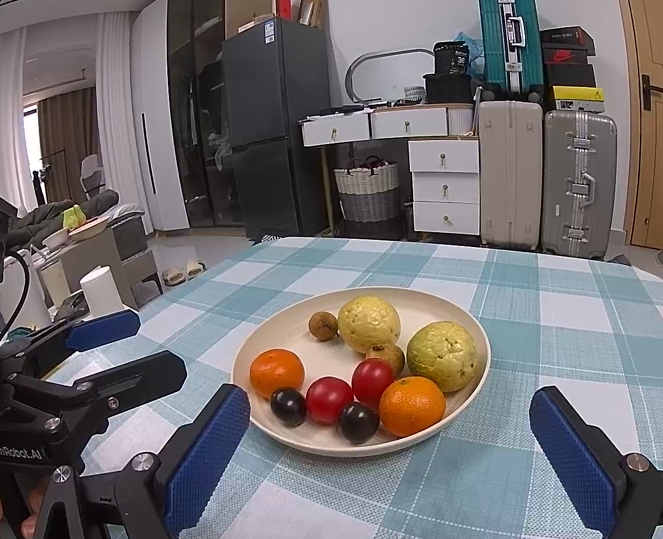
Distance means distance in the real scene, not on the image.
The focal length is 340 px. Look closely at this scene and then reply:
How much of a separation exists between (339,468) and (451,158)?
5.822 ft

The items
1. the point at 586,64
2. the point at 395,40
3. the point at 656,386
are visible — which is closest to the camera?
the point at 656,386

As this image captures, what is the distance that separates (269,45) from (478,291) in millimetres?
2204

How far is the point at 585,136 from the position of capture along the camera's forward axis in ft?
3.896

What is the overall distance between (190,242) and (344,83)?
1944mm

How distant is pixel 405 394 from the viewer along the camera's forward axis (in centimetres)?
20.5

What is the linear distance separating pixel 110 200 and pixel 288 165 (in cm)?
129.8

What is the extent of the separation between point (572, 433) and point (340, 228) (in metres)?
2.259

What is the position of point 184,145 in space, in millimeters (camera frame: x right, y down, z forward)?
(-1446, -1188, 2896)

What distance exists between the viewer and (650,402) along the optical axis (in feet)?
0.550

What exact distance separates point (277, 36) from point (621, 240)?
265.4cm

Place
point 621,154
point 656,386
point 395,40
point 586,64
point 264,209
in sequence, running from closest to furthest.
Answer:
point 656,386
point 586,64
point 621,154
point 395,40
point 264,209

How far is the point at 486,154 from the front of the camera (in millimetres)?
1565

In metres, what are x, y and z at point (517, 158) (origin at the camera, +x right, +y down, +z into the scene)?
(0.922, -0.590, 1.482)

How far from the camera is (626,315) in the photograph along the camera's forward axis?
0.279m

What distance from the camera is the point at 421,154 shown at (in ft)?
5.807

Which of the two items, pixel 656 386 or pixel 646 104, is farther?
pixel 646 104

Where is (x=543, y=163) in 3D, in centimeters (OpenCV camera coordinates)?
(104.1, -56.7, 141.4)

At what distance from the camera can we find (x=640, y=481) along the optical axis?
40 mm

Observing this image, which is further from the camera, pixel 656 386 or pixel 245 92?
pixel 245 92

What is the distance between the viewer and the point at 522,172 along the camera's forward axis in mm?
1496

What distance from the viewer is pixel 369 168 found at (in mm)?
2030

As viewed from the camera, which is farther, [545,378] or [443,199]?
[443,199]
